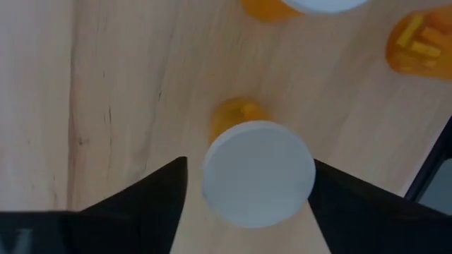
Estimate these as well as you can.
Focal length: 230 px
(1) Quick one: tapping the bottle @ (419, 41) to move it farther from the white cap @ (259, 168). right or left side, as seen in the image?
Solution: left
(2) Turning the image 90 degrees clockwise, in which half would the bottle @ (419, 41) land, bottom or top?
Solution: bottom
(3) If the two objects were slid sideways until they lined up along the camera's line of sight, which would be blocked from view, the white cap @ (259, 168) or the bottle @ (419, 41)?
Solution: the bottle
